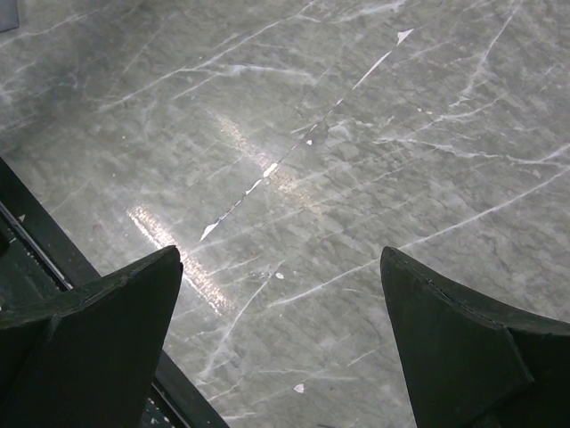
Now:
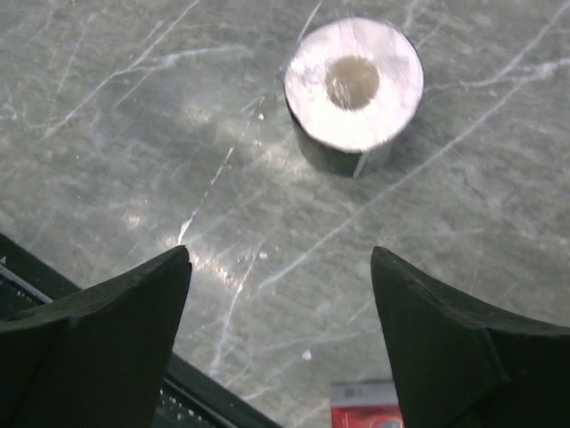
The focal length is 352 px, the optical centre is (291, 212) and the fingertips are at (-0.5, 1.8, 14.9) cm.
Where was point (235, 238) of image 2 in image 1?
[256, 252]
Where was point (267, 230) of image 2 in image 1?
[289, 252]
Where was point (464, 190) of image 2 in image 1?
[492, 259]
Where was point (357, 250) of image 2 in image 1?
[374, 293]
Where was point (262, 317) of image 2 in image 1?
[263, 338]
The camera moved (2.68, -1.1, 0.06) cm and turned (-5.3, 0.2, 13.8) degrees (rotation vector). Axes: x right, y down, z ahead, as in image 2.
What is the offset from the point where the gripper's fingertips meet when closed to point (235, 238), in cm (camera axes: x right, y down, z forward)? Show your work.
Same point in image 1: (256, 252)
Lens distortion: small
Without the rotation = (256, 252) rotated by (5.3, -0.2, -13.8) degrees = (262, 227)
Parallax in x = 262 − 235 = 27 px
Pixels from centre = 262 − 291 = -29 px
Depth = (focal length × move right − pixels from centre × move ahead) / parallax = (352 × 2.68 − (-29) × 0.06) / 27 = (943.36 − (-1.74)) / 27 = 945.1 / 27 = 35.0 cm
Right of the camera = (x − centre x) × depth / focal length = (235 − 291) × 35.0 / 352 = -5.6 cm
Down from the camera = (y − centre y) × depth / focal length = (238 − 212) × 35.0 / 352 = 2.6 cm
Offset = (right, down, depth) − fingertips = (-5.6, 2.6, 35.0) − (-0.5, 1.8, 14.9) = (-5.1, 0.8, 20.1) cm
Between the fingers? no
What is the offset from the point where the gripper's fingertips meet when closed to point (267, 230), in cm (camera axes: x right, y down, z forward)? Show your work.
Same point in image 1: (289, 252)
Lens distortion: small
Without the rotation = (289, 252) rotated by (5.3, -0.2, -13.8) degrees = (293, 219)
Parallax in x = 293 − 267 = 26 px
Pixels from centre = 293 − 291 = 2 px
Depth = (focal length × move right − pixels from centre × move ahead) / parallax = (352 × 2.68 − 2 × 0.06) / 26 = (943.36 − 0.12) / 26 = 943.24 / 26 = 36.3 cm
Right of the camera = (x − centre x) × depth / focal length = (267 − 291) × 36.3 / 352 = -2.5 cm
Down from the camera = (y − centre y) × depth / focal length = (230 − 212) × 36.3 / 352 = 1.9 cm
Offset = (right, down, depth) − fingertips = (-2.5, 1.9, 36.3) − (-0.5, 1.8, 14.9) = (-2.0, 0.1, 21.4) cm
Between the fingers? no
